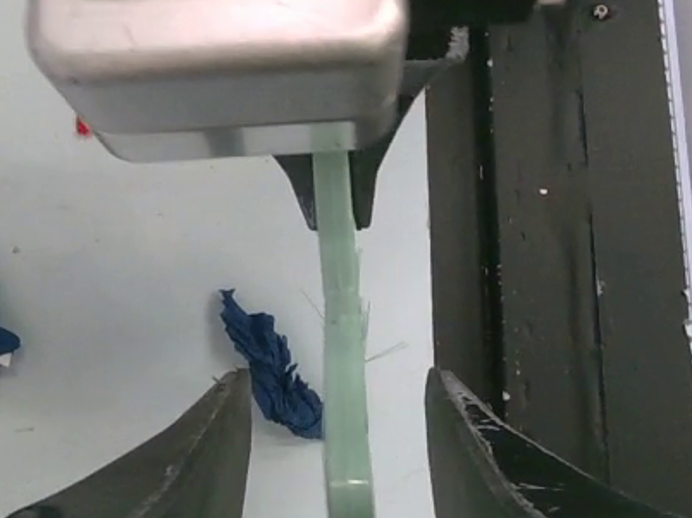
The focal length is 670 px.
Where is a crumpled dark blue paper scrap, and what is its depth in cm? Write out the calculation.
Location: (274, 370)
Edges: (226, 290), (309, 438)
Apparent span = √((309 − 226)² + (438 − 290)²) = 170 px
Real span ≈ 9.8 cm
Depth = focal length × real span / apparent span = 670 × 9.8 / 170 = 38.6 cm
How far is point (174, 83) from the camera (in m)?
0.081
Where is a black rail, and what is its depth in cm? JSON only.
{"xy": [548, 212], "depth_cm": 41.9}
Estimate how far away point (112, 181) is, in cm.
40.5
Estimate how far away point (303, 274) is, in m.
0.405
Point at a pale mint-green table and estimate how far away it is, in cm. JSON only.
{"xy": [102, 264], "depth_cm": 39.7}
